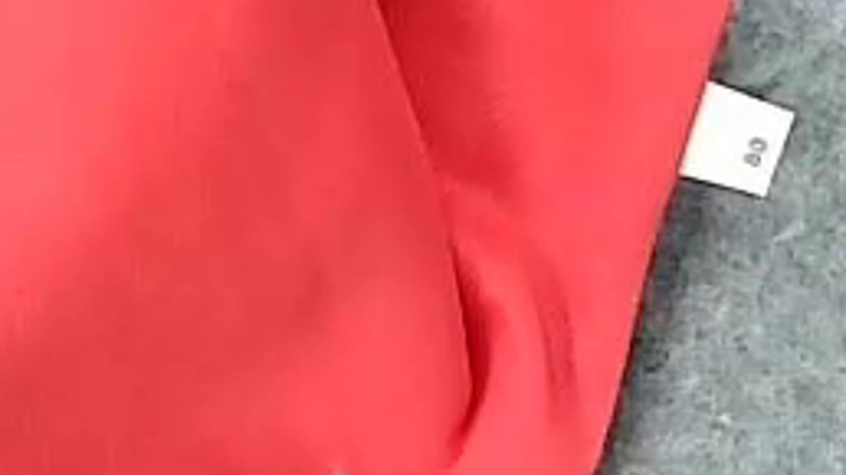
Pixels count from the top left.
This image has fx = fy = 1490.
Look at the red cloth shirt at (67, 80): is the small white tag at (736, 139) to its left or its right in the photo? Right.
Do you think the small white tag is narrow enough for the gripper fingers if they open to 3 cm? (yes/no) Yes.
